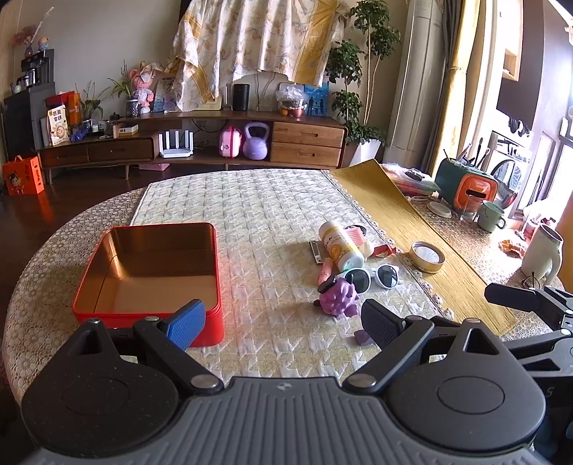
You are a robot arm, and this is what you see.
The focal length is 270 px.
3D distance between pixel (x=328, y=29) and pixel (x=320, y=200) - 1.68 metres
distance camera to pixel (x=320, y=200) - 0.65 metres
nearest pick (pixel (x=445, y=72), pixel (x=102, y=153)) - pixel (x=445, y=72)
